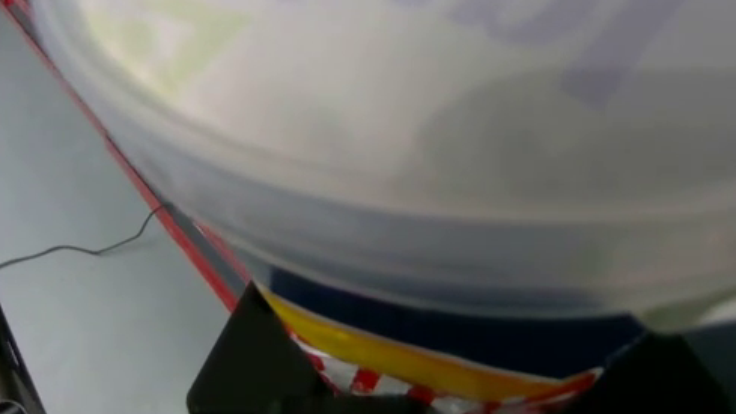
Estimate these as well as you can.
[request] The point at (76, 196) and the point at (127, 398): which is further from the camera?
[reply] The point at (76, 196)
[request] Depth of the point at (127, 226) from the viewer? (Unit: metres)
[reply] 1.41 m
[request] Which is nearer to us in this shot, the point at (69, 169) or the point at (0, 27)?
[reply] The point at (69, 169)
[request] Is the point at (32, 255) more than 1 m from where the picture was taken? True or false?
[reply] True
[request] Based on this photo, what's the distance between the point at (127, 398) and the point at (77, 193)? (Unit: metres)
[reply] 0.67 m
[request] Depth reading at the point at (77, 193)? (Unit: metres)
[reply] 1.50 m
[request] Roughly how far is the point at (69, 169) from the point at (32, 255) in the actual scene? (Unit: metres)
[reply] 0.29 m
[request] What distance separates the point at (0, 27) from the point at (76, 196)? (Unit: metres)
[reply] 1.10 m
